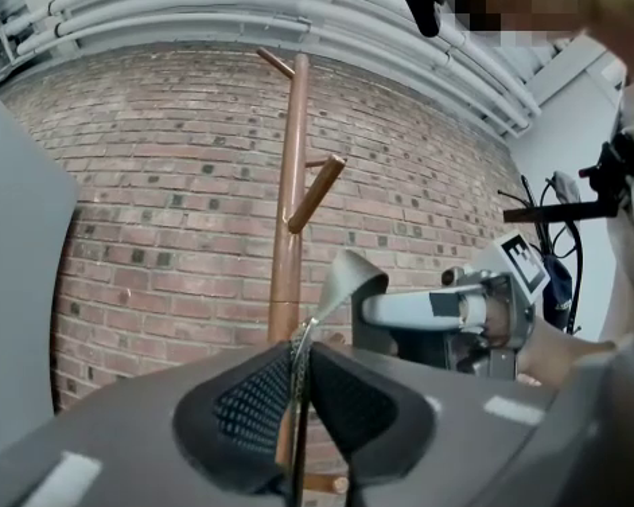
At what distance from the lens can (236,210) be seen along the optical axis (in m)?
0.534

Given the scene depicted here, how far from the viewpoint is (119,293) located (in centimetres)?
38.8

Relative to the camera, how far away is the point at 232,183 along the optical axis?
1.794ft

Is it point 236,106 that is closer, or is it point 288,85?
point 236,106

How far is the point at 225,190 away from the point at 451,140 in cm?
125.0

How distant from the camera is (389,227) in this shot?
0.675m

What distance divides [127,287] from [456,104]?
2148 mm

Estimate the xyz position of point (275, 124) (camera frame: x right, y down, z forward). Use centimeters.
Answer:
(-14.5, -46.6, 64.1)

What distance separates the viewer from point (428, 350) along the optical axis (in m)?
0.160

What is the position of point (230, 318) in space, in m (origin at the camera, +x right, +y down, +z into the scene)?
(-0.215, 0.165, 0.471)

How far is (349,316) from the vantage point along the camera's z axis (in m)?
0.564

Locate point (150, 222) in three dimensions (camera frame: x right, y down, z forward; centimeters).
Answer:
(-45.9, -8.4, 45.2)

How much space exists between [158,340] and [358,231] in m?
0.645

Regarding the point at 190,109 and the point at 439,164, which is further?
the point at 439,164

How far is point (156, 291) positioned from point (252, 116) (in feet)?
2.152

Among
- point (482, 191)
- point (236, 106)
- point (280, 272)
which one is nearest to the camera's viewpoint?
point (280, 272)

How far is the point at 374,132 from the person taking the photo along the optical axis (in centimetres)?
78.1

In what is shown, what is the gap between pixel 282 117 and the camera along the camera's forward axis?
25.84 inches

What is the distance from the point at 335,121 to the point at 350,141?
11.3 centimetres

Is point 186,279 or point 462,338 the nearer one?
point 462,338

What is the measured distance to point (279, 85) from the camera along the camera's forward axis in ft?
2.294

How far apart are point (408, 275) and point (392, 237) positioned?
138 mm

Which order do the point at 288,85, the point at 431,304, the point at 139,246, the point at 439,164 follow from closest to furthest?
the point at 431,304 → the point at 139,246 → the point at 288,85 → the point at 439,164
